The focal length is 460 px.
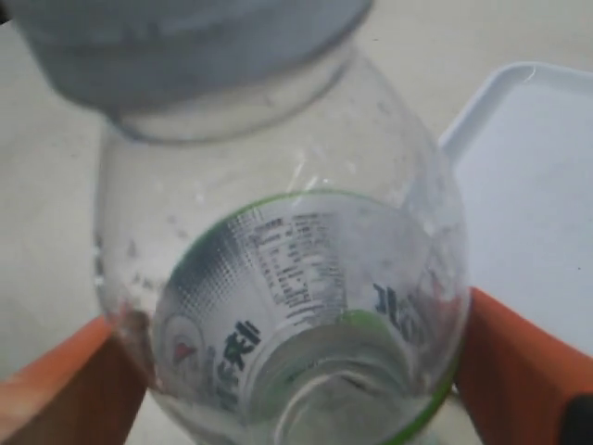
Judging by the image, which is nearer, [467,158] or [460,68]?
[467,158]

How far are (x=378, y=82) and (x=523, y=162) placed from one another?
0.147 m

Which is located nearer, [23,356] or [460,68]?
[23,356]

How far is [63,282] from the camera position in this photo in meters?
0.307

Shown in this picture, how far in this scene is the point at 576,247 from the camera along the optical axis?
26.0cm

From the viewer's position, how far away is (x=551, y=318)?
0.235m

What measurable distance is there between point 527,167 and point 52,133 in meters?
0.407

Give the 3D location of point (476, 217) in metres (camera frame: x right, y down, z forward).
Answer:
(0.113, 0.008, 0.286)

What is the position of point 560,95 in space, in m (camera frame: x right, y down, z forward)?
(0.202, -0.083, 0.353)

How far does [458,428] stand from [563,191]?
0.166 meters

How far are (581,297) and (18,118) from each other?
0.502 meters

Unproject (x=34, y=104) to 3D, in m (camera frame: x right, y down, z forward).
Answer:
(-0.271, -0.104, 0.479)

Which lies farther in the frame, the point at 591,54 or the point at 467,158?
the point at 591,54

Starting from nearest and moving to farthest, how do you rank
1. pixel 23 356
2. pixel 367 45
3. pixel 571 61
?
pixel 23 356, pixel 571 61, pixel 367 45

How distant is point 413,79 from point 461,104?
0.054 metres

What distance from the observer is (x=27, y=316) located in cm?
29.2

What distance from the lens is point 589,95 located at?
0.345 m

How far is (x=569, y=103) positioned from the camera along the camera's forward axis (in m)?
0.344

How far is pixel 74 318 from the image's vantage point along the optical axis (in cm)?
28.5

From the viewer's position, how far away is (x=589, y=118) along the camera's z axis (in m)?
0.330

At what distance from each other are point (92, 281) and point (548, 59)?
39.6cm

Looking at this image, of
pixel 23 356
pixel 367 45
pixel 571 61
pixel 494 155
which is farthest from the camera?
pixel 367 45

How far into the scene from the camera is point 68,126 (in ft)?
1.442
